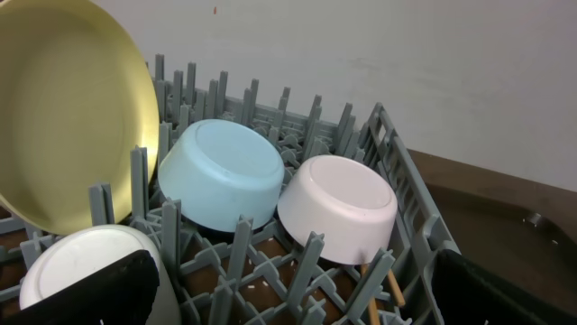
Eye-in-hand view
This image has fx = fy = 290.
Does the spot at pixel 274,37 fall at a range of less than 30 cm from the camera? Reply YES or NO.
NO
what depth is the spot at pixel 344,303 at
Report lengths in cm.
Estimated at 25.9 cm.
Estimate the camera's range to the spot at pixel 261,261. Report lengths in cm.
The camera is 27.1 cm from the spot at pixel 261,261.
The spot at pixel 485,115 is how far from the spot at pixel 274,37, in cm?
It's about 44.1 cm.
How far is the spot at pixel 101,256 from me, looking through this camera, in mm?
It's roughly 143 mm from the lens.
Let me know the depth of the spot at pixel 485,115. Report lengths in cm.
57.8 cm from the camera.
